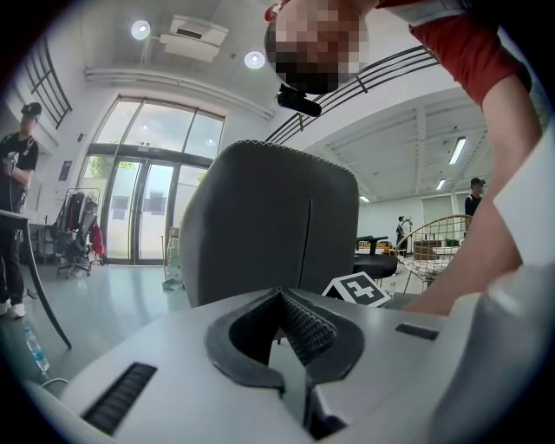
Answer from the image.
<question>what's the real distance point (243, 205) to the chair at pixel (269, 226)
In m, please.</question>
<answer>0.049 m</answer>
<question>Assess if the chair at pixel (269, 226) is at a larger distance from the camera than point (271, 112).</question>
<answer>No</answer>
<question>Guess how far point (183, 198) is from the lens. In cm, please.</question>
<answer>267.7 cm</answer>
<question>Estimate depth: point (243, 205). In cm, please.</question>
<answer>17.5 cm</answer>
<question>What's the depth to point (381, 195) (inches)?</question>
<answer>193.7 in</answer>
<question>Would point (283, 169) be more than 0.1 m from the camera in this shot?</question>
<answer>Yes</answer>
